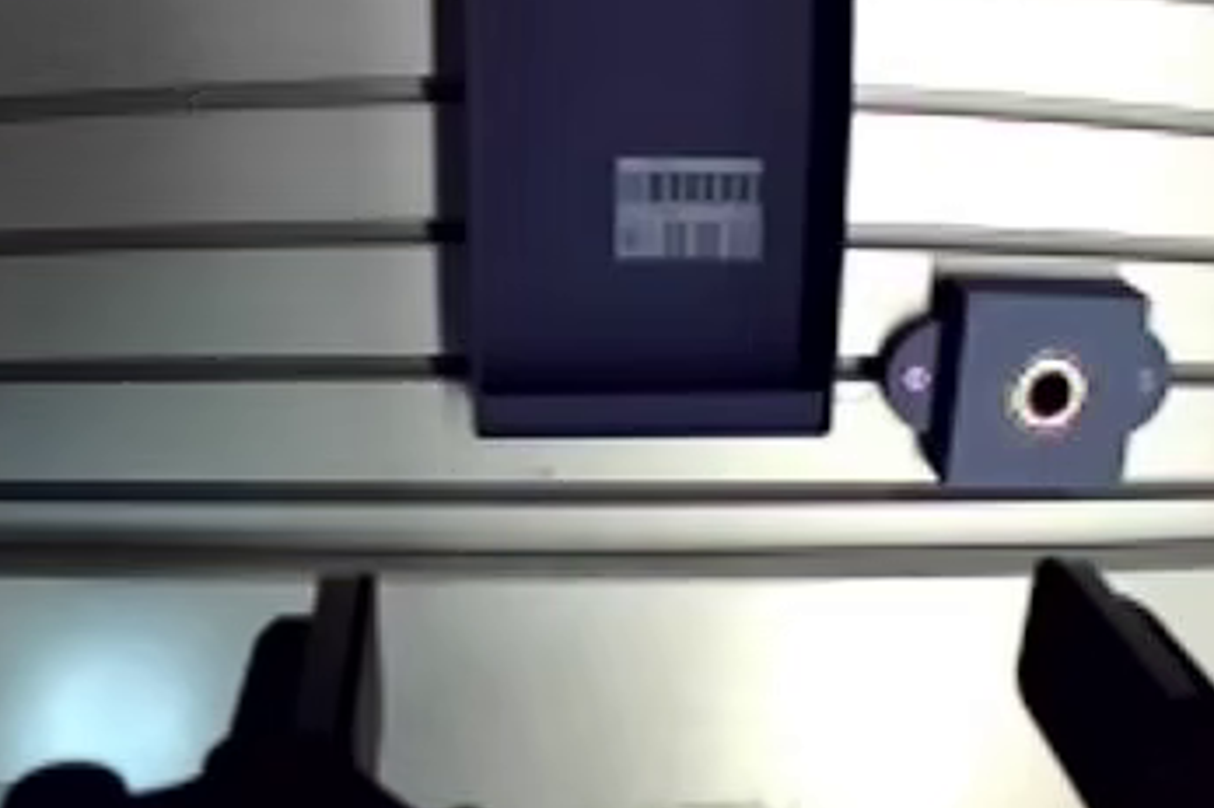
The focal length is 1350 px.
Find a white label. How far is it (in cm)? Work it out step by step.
Location: (687, 204)
Edge pixels: (617, 209), (760, 209)
Size in the image = 760 - 617 = 143 px
Physical size ≈ 5.0 cm
Distance from the camera = focal length × physical size / size in the image = 1350 × 5.0 / 143 = 47.2 cm
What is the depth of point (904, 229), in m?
0.462
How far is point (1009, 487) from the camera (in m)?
0.471
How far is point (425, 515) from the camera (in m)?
0.507
